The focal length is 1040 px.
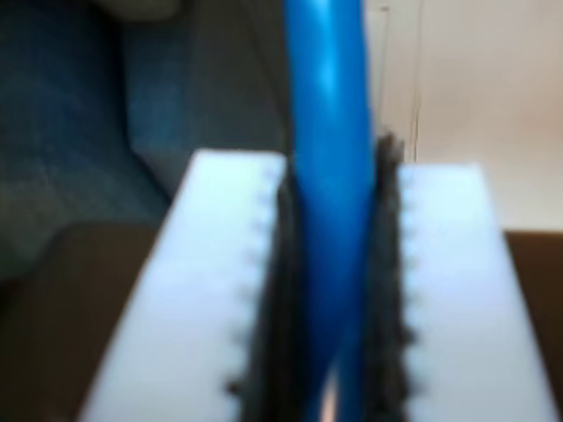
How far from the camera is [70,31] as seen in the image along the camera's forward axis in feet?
3.921

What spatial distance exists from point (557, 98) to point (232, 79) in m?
0.816

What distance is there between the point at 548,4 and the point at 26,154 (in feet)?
4.269

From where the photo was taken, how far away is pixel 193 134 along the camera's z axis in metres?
1.280

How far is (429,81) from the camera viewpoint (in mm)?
2068

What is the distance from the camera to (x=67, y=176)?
3.727 feet

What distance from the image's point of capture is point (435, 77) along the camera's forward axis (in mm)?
2066

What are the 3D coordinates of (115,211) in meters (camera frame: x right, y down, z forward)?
(-0.188, 0.000, 1.203)

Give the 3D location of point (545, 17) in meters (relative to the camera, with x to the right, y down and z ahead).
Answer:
(0.532, -0.390, 2.063)

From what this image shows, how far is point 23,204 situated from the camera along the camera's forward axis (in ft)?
3.761

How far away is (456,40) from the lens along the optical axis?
2.093 m

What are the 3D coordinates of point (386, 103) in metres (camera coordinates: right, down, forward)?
(0.210, -0.216, 2.070)

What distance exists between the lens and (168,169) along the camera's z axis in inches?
49.45

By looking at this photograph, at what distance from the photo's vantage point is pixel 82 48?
1.196 metres

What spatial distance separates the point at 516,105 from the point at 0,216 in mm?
1142
